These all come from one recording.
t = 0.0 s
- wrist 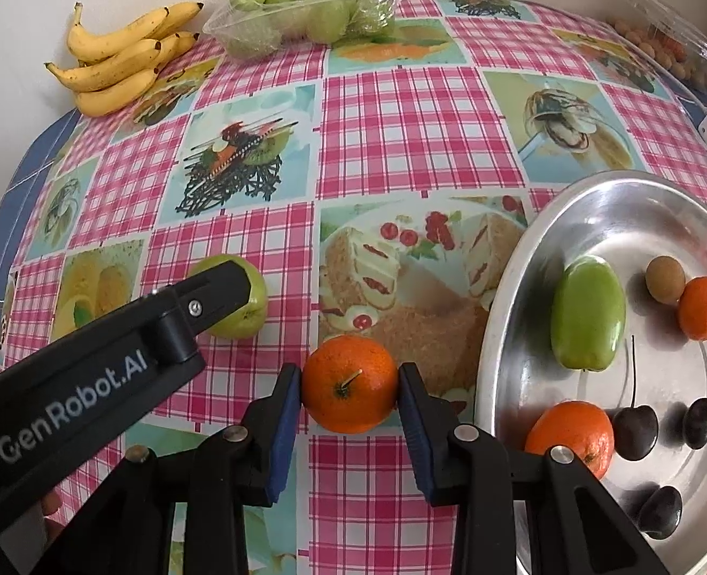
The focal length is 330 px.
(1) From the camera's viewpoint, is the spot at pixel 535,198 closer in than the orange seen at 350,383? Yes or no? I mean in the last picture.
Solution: no
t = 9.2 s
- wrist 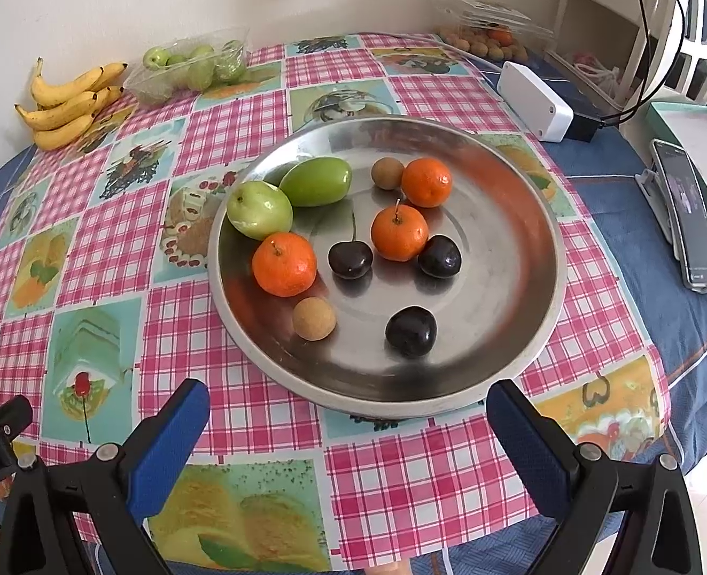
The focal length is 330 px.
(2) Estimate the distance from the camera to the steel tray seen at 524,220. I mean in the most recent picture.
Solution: roughly 0.21 m
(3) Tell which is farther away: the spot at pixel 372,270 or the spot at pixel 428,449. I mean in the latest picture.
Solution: the spot at pixel 372,270
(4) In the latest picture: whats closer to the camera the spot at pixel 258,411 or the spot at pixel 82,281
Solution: the spot at pixel 258,411
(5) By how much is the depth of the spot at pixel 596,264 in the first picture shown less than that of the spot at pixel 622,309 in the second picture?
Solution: 0.08 m
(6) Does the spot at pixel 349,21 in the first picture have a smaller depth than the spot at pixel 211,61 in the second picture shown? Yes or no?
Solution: yes
